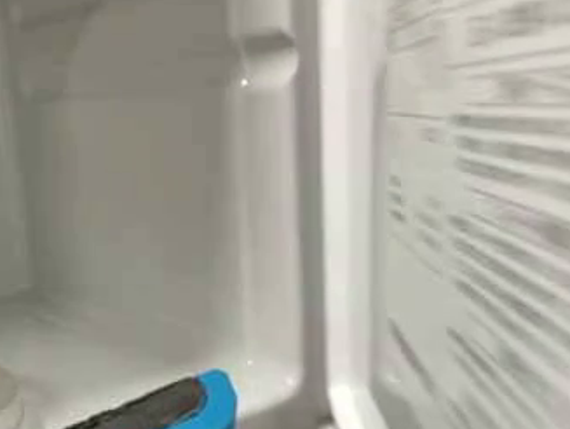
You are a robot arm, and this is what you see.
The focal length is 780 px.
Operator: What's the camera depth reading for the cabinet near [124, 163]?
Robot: 37.3 cm
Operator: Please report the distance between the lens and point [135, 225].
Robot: 37.4 cm
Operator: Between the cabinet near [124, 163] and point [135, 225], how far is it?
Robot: 3.0 cm
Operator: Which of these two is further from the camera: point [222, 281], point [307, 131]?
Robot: point [222, 281]
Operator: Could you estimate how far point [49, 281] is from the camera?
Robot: 46.6 cm
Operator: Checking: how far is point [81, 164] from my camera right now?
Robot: 40.9 cm
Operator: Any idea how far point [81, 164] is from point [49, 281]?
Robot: 9.4 cm
